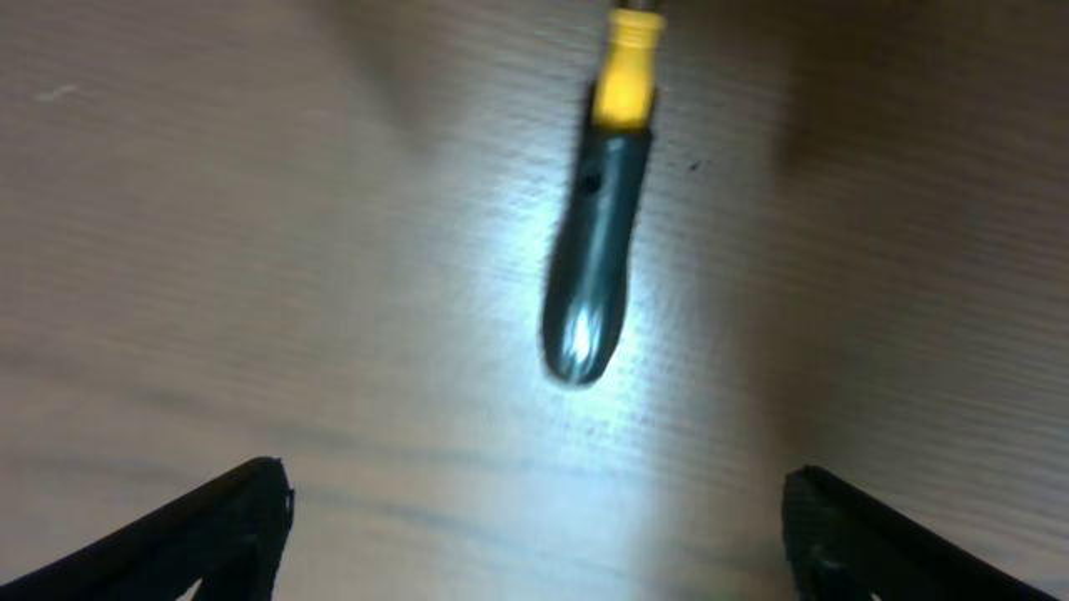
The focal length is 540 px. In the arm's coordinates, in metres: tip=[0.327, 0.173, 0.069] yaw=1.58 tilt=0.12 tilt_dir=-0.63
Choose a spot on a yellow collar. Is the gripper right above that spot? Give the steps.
Yellow collar: pixel (627, 84)
Where the gripper would land: (552, 304)
Error right in the picture ≈ 0.016 m
Error up in the picture ≈ 0.057 m
Picture right, in the arm's axes = (cos(yaw), sin(yaw)) = (cos(1.58), sin(1.58)) = (-0.009, 1.000)
Picture up, in the arm's axes = (-sin(yaw), cos(yaw)) = (-1.000, -0.009)
Move = error right · picture right + error up · picture up = 0.016 · (-0.009, 1.000) + 0.057 · (-1.000, -0.009) = (-0.057, 0.015) m
Target = tip + move = (0.327, 0.173) + (-0.057, 0.015) = (0.270, 0.188) m
Distance to move = √((-0.057)² + 0.015²) = 0.059 m
Lined up (within 0.02 m)? 0.059 ≥ 0.02, so no
